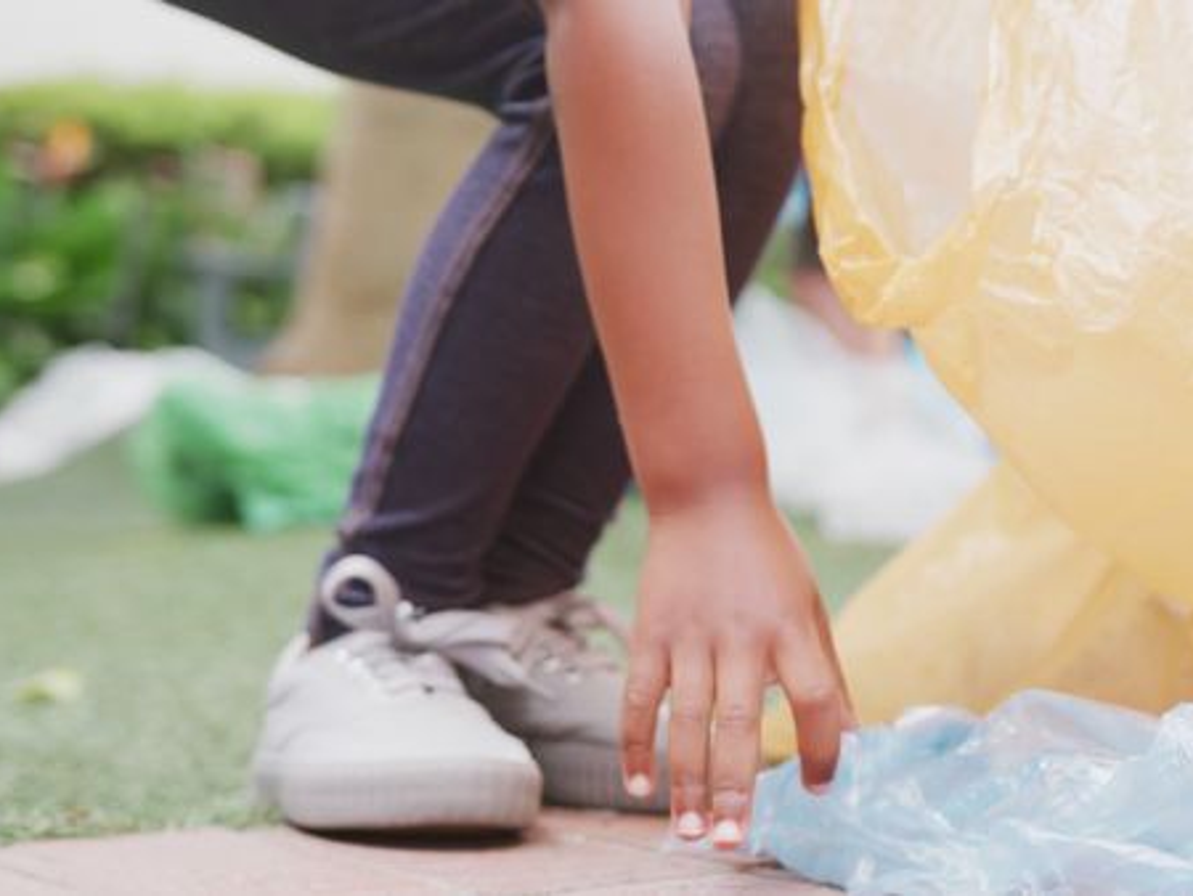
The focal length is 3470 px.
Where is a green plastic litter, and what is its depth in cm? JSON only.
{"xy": [253, 449], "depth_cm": 315.5}
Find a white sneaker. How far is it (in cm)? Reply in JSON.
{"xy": [385, 730], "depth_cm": 143.8}
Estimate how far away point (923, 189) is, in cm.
148.5
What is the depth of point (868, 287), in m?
1.430
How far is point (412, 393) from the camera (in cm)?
152.8
